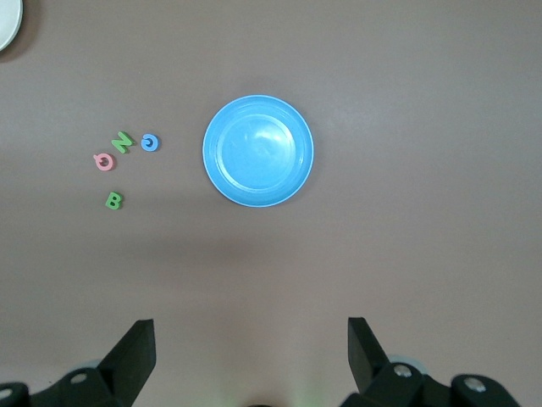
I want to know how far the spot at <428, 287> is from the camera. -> The depth is 63.6cm.
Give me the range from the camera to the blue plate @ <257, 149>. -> 60.3cm or so.
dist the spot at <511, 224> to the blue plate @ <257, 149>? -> About 49.6cm, straight-line.
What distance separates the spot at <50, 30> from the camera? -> It's about 58.5cm away.
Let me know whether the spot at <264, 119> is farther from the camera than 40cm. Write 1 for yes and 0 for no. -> 1
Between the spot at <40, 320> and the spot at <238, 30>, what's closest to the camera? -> It looks like the spot at <238, 30> is nearer.
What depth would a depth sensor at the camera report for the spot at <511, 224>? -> It's about 61.2cm away.
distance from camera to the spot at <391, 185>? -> Estimated at 60.9cm.
